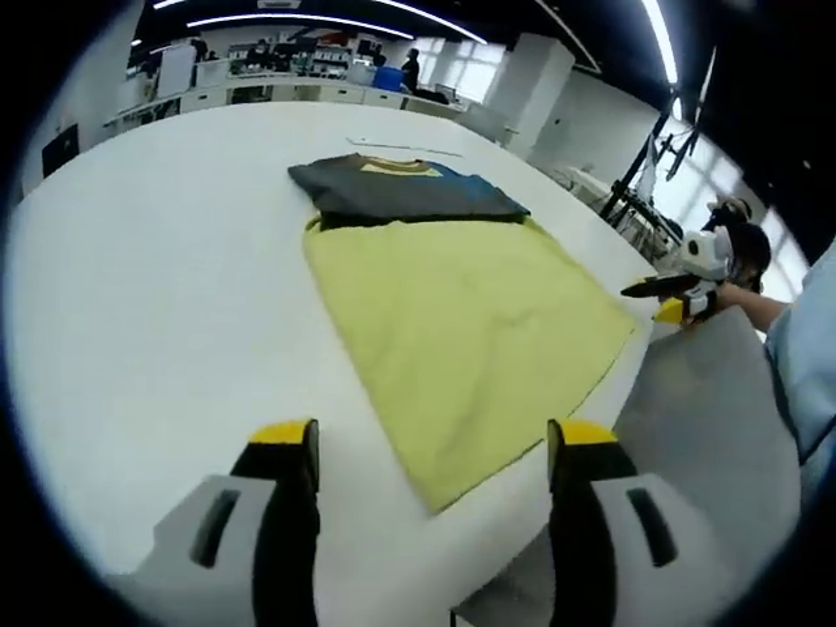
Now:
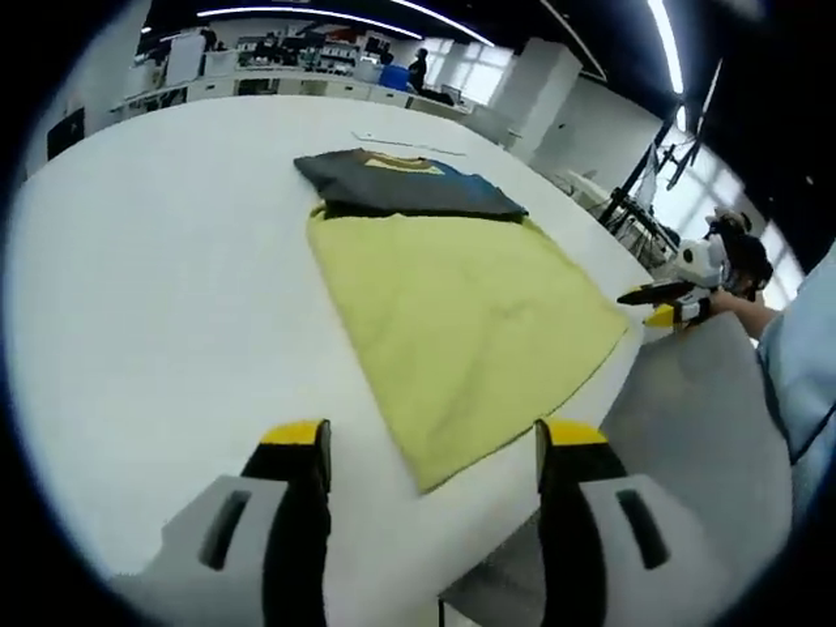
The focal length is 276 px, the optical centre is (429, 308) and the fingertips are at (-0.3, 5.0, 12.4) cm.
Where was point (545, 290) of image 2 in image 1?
[550, 293]
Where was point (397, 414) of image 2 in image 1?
[402, 434]
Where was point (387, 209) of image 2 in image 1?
[384, 217]
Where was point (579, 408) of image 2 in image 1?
[588, 414]
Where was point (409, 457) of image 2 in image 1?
[416, 479]
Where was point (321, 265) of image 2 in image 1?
[318, 279]
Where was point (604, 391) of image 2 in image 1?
[612, 395]
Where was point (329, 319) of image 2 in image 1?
[328, 337]
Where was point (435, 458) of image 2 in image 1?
[445, 478]
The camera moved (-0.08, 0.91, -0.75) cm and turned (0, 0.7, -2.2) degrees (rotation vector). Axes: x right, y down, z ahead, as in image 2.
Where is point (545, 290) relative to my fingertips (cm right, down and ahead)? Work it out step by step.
Same point in image 1: (550, 293)
Lens distortion: small
Without the rotation = (550, 293) rotated by (0, -0.7, 2.2) degrees = (546, 298)
Parallax in y = 298 - 290 = 8 px, too small to triangulate
Estimated depth ≈ 30.4 cm
Right of the camera ≈ 13.6 cm
Down from the camera ≈ -2.1 cm
From the fingertips = (right, down, depth) - fingertips = (13.6, -2.1, 30.4) - (-0.3, 5.0, 12.4) = (13.9, -7.1, 18.0) cm
Between the fingers? no
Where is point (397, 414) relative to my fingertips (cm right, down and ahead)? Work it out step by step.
Same point in image 1: (402, 434)
Lens distortion: too large to triangulate
Estimated depth ≈ 14.9 cm
Right of the camera ≈ -1.8 cm
Down from the camera ≈ 6.1 cm
From the fingertips = (right, down, depth) - fingertips = (-1.8, 6.1, 14.9) - (-0.3, 5.0, 12.4) = (-1.5, 1.1, 2.5) cm
Between the fingers? no
